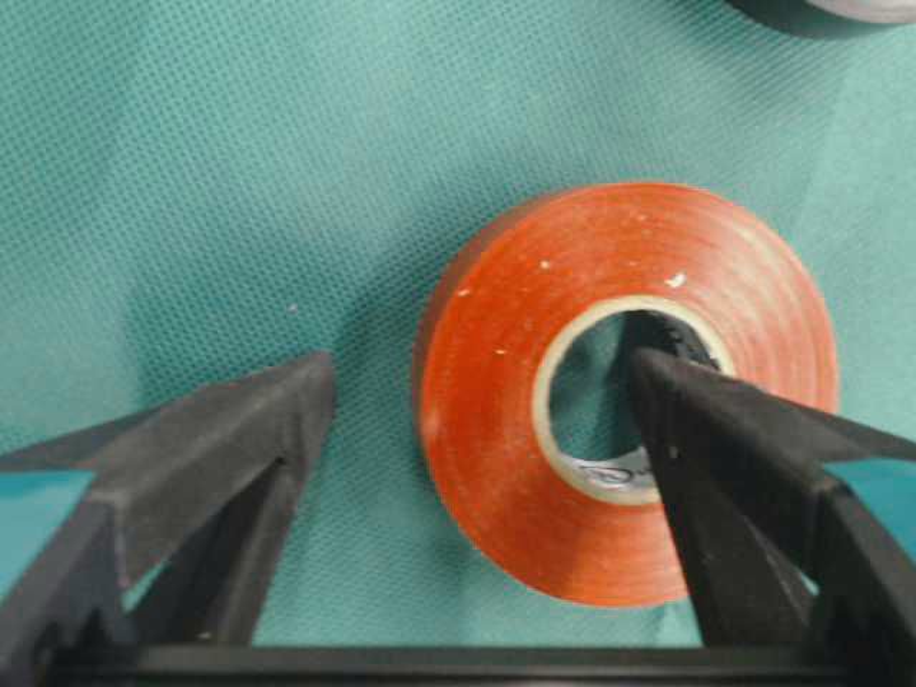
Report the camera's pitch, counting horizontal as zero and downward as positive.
around 76 degrees
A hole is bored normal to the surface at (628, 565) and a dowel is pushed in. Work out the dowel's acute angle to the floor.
around 88 degrees
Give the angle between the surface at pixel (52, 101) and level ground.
around 0 degrees
